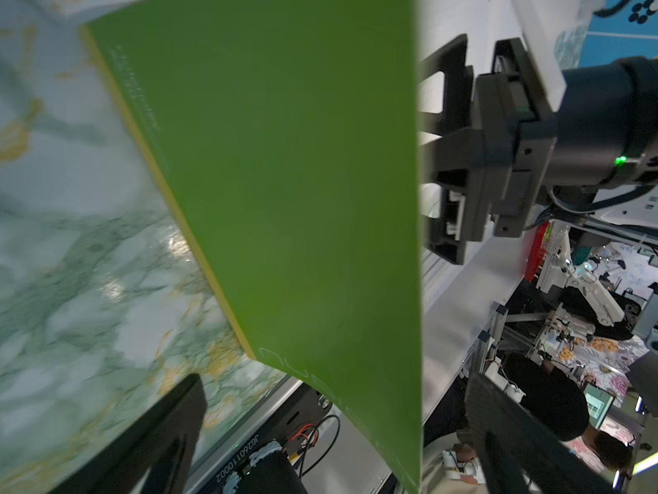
[request] How far away from the viewer does the point at (206, 110) sit? No need to be exact.
[reply] 4in.
[request] What's the straight distance from the point at (340, 474) over to the point at (454, 140)?
A) 21in
B) 44in
[reply] A) 21in
[request] How much further from the lens than the point at (60, 399) is the point at (340, 474)?
A) 27in
B) 13in
C) 6in
[reply] B) 13in
[request] Pick the nearer of the point at (160, 328) and the point at (161, 33).
A) the point at (161, 33)
B) the point at (160, 328)
[reply] A) the point at (161, 33)
[request] Find the distance between the point at (454, 140) and the camera.
A) 40in
B) 20in
C) 5in
D) 10in
[reply] C) 5in
